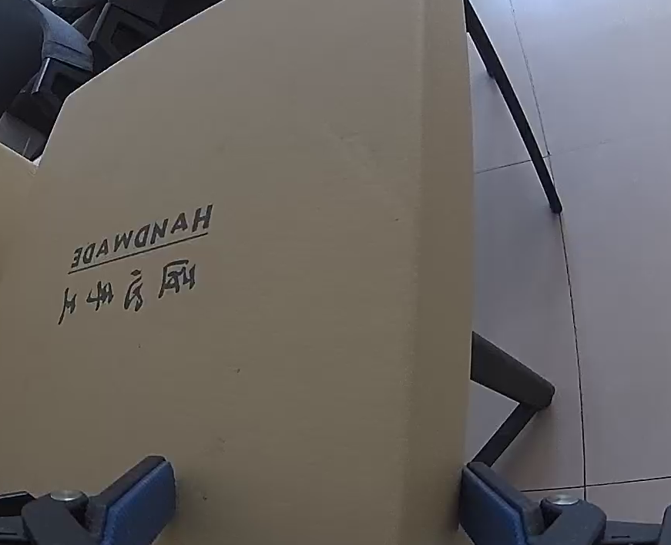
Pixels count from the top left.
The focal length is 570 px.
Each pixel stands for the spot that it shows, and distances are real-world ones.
Now find how far the spot at (222, 231) is from the spot at (47, 539). Reply in plain English.
About 0.124 m, straight-line.
Please estimate how far the spot at (657, 18) lies from the spot at (400, 473). Reply in plain English.
I get 1.328 m.
hey which is further back, the spot at (280, 485) or the spot at (222, 231)
Reply in plain English.
The spot at (222, 231) is farther.
Distance from camera: which is greater, the spot at (400, 473) or the spot at (657, 18)? Reply in plain English.
I think the spot at (657, 18).
What's the as-the-crow-flies distance from the spot at (280, 485) to the spot at (632, 456)? Reply in plain English.
Just about 0.832 m.
